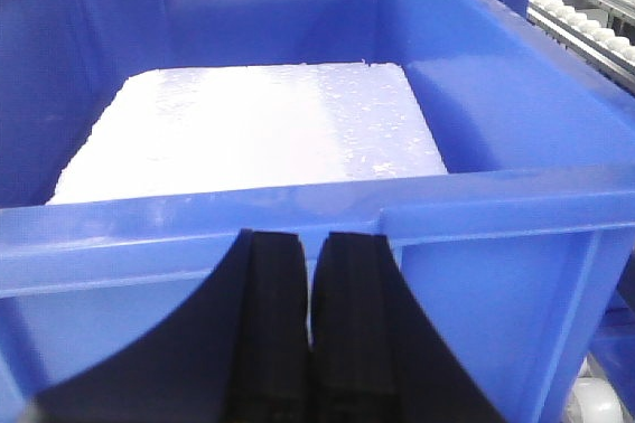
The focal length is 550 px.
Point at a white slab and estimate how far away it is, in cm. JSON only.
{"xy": [251, 129], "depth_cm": 40.7}
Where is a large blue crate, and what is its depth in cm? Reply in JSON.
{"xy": [510, 241], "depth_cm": 20.2}
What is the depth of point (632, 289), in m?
0.360
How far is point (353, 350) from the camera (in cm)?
8.0
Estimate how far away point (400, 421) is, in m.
0.066
